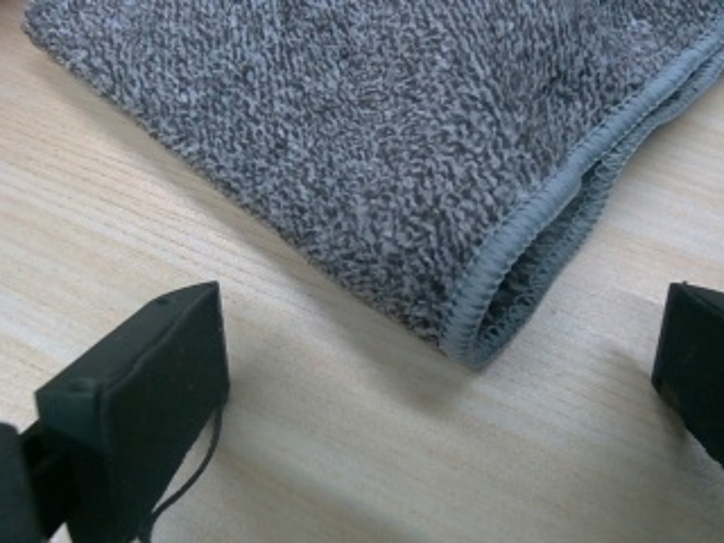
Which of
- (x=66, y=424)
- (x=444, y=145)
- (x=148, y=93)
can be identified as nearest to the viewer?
(x=66, y=424)

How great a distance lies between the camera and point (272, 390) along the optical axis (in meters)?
0.101

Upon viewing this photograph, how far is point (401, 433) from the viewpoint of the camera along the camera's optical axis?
95mm

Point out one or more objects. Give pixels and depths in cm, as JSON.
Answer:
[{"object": "grey cloth", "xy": [392, 136], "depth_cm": 10.3}]

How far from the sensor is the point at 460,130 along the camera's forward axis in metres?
0.094

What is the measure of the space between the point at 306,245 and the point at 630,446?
0.244 ft

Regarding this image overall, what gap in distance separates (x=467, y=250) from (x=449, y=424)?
0.119 feet

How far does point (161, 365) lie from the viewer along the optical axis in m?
0.067

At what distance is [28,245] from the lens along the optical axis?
0.123 metres

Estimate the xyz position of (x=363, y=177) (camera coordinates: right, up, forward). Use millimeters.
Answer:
(0, 19, 100)

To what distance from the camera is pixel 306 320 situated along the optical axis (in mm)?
108

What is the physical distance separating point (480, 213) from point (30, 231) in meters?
0.109

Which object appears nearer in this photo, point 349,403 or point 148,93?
point 349,403

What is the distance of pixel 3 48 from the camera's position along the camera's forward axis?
159mm

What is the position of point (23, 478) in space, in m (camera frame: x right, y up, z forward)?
(-0.034, -0.021, 0.051)

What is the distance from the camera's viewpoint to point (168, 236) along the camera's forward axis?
0.398 feet

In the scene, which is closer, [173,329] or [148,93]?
[173,329]

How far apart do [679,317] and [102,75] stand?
14.0 cm
